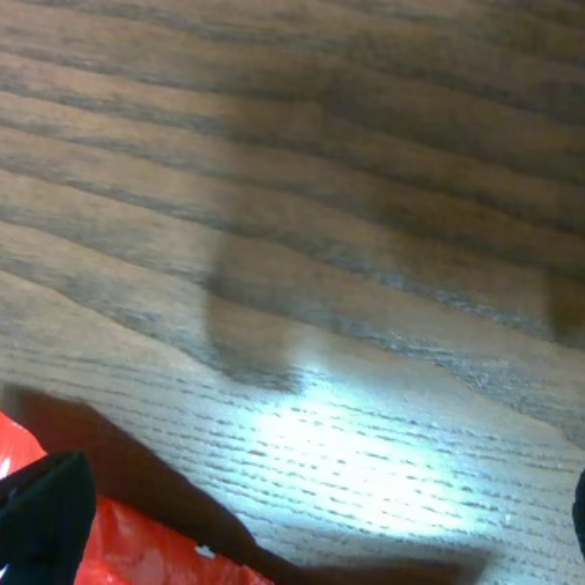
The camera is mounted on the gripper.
Operator: Could you work out how far sideways the hand needs to shift to line up with the red bag at (140,553)? Report lengths in cm.
Robot: 4.6 centimetres left
Operator: If the hand keeps moving straight where it points, how far until the fingertips are level with the red bag at (140,553)? Report lengths in cm.
Robot: Approx. 1.7 centimetres
Operator: Figure out if the end effector must move up or down in its own image frame to point at the red bag at (140,553).
Robot: Down
